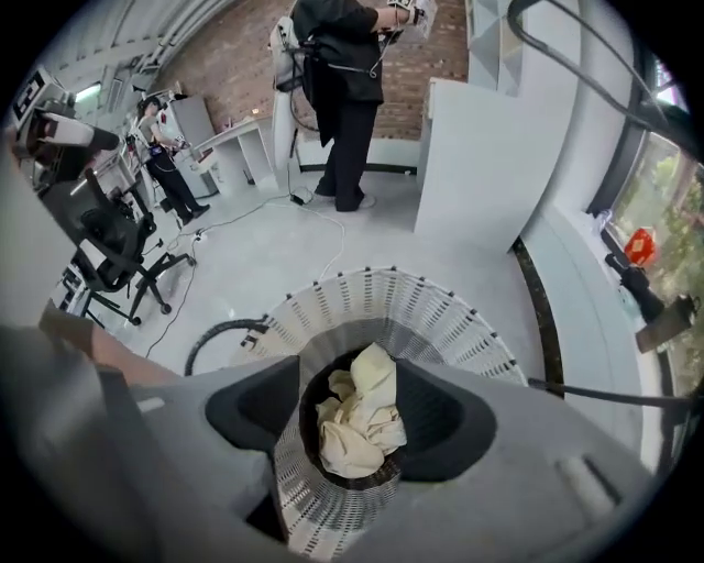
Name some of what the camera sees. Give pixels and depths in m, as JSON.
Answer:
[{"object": "cloth", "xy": [354, 430], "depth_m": 0.321}]

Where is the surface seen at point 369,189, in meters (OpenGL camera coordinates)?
(0.195, 0.755, -1.309)

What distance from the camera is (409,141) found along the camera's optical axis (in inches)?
50.80

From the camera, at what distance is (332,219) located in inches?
41.59

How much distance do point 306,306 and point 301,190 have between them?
152.3 cm

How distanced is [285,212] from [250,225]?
0.962ft

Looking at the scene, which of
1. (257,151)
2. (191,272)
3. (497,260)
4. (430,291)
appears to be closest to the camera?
(430,291)

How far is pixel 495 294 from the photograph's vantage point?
0.607 m

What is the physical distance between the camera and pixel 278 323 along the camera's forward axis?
0.737 ft

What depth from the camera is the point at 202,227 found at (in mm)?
1314

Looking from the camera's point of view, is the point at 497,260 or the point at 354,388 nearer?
the point at 354,388

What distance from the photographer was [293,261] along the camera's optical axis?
0.843m

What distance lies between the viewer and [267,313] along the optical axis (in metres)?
0.203

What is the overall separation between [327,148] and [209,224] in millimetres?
1491

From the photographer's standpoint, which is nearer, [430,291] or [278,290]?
[430,291]

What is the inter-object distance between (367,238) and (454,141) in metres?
0.616

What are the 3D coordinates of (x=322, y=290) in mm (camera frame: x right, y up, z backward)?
(-35, -19, -249)

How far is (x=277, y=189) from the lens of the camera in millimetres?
1552
